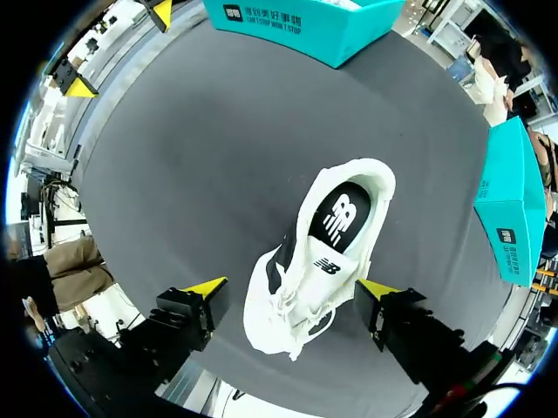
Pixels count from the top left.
[INFO] camera proximity pixel (328, 275) vs pixel (173, 196): pixel (328, 275)
[INFO] greater camera distance (pixel (241, 114), pixel (276, 351)): pixel (241, 114)
[INFO] est. distance pixel (377, 104) to pixel (276, 351): 42 centimetres
